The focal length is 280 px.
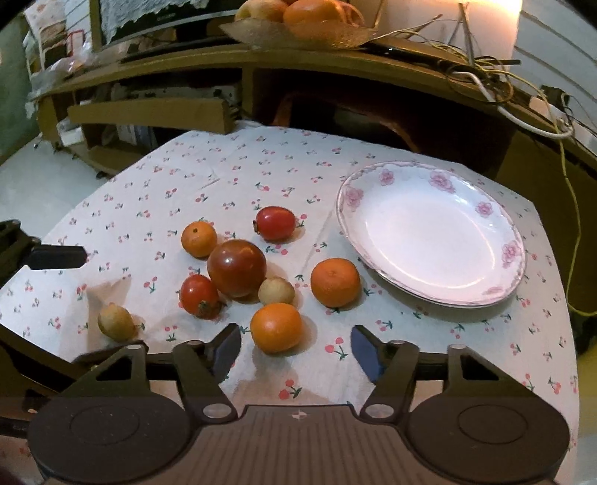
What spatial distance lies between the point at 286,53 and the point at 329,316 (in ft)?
1.07

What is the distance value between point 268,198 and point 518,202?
331mm

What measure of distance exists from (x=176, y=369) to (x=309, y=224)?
19.5cm

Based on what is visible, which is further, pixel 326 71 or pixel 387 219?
pixel 326 71

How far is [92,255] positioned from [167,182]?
0.411 feet

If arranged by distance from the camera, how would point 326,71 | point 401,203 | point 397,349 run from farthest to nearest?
point 326,71, point 401,203, point 397,349

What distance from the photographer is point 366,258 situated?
0.604ft

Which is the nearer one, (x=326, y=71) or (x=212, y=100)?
(x=326, y=71)

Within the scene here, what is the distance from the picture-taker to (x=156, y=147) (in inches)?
24.14

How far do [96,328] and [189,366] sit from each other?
16.2cm

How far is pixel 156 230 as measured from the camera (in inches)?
9.53

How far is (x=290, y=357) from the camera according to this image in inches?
6.70

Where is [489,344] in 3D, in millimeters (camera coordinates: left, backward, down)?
(-143, -168, 62)

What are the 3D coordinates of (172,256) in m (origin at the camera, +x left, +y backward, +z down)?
(0.111, -0.222, -0.005)

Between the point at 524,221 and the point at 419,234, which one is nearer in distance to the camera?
the point at 419,234

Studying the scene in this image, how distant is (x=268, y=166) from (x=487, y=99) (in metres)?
0.29

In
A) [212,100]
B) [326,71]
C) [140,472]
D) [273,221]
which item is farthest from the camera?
[212,100]

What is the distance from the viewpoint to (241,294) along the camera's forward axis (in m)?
0.18

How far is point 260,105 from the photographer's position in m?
0.39

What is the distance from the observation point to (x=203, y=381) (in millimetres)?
67

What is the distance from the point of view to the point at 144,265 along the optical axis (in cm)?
21.4

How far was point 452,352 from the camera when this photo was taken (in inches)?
3.09

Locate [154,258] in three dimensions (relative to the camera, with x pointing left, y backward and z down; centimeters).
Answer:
(12.9, -22.0, -0.4)
